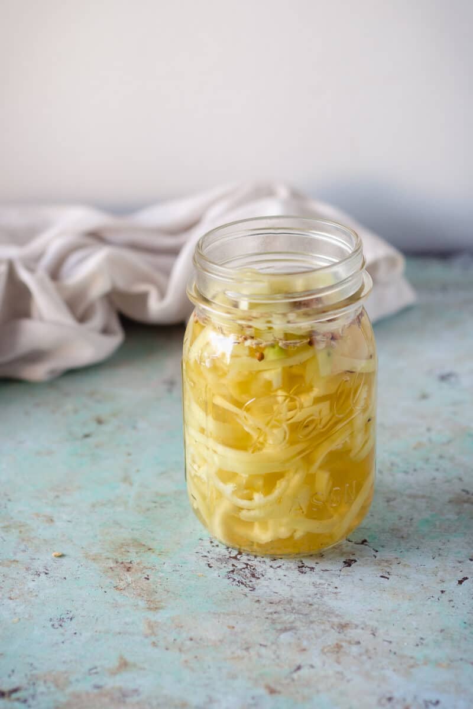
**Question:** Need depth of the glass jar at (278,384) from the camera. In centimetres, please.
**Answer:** That's 47.1 cm.

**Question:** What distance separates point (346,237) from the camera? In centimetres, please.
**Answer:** It's roughly 50.1 cm from the lens.

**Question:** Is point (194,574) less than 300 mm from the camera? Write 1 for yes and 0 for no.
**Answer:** 0

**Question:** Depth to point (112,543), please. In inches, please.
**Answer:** It's 20.6 in away.

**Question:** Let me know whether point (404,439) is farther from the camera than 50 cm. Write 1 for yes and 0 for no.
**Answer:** 1

